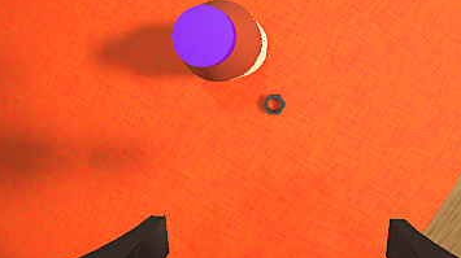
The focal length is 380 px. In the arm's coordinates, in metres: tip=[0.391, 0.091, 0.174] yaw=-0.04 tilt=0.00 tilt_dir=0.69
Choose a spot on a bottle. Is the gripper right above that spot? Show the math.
Bottle: pixel (216, 40)
Spot straight below the gripper: (283, 140)
Gap right in the image ≈ -0.030 m
Gap up in the image ≈ 0.077 m
Image right, in the arm's axes = (cos(yaw), sin(yaw)) = (cos(-0.04), sin(-0.04)) = (0.999, -0.040)
Image up, in the arm's axes = (-sin(yaw), cos(yaw)) = (0.040, 0.999)
Move = gap right · image right + gap up · image up = -0.030 · (0.999, -0.040) + 0.077 · (0.040, 0.999) = (-0.027, 0.078) m
New position = tip + move = (0.391, 0.091) + (-0.027, 0.078) = (0.364, 0.169) m
Length of the move = √((-0.027)² + 0.078²) = 0.083 m
Lined up (within 0.02 m)? 0.083 ≥ 0.02, so no
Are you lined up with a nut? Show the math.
Nut: pixel (274, 112)
Spot straight below the gripper: (283, 140)
Gap right in the image ≈ -0.007 m
Gap up in the image ≈ 0.026 m
Image right, in the arm's axes = (cos(yaw), sin(yaw)) = (cos(-0.04), sin(-0.04)) = (0.999, -0.040)
Image up, in the arm's axes = (-sin(yaw), cos(yaw)) = (0.040, 0.999)
Move = gap right · image right + gap up · image up = -0.007 · (0.999, -0.040) + 0.026 · (0.040, 0.999) = (-0.006, 0.026) m
New position = tip + move = (0.391, 0.091) + (-0.006, 0.026) = (0.385, 0.117) m
Length of the move = √((-0.006)² + 0.026²) = 0.027 m
Lined up (within 0.02 m)? 0.027 ≥ 0.02, so no
